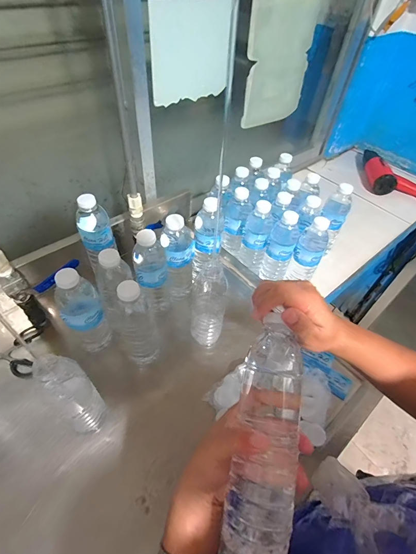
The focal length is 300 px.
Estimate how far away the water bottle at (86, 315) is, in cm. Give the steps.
Edges: (66, 267), (94, 352)
Physical size ≈ 15.0 cm
Apparent size = sqrt((94 - 66)^2 + (352 - 267)^2) = 89 px
Distance from the camera = focal length * physical size / apparent size = 300 * 15.0 / 89 = 50.6 cm
